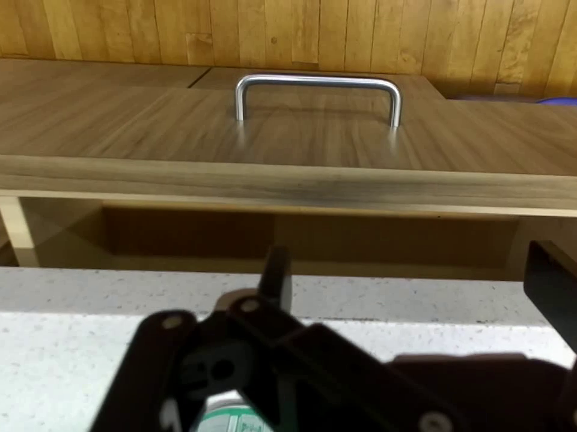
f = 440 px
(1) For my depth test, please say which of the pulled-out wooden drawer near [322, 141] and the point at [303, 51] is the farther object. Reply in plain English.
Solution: From the camera's viewpoint, the farther of the pulled-out wooden drawer near [322, 141] and the point at [303, 51] is the point at [303, 51].
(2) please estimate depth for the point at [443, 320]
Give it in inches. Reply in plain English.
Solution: The range from the camera to the point at [443, 320] is 8.2 in.
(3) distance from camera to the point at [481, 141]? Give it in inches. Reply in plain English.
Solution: The z-distance from the camera to the point at [481, 141] is 10.4 in.
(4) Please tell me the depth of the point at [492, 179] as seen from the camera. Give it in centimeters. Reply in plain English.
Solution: The camera sees the point at [492, 179] at a depth of 22.5 cm.
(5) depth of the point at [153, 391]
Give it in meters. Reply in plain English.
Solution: The point at [153, 391] lies at roughly 0.089 m from the camera.
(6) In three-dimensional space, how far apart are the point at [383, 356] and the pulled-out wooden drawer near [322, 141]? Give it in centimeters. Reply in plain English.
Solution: The estimated distance from the pulled-out wooden drawer near [322, 141] to the point at [383, 356] is 12.7 cm.
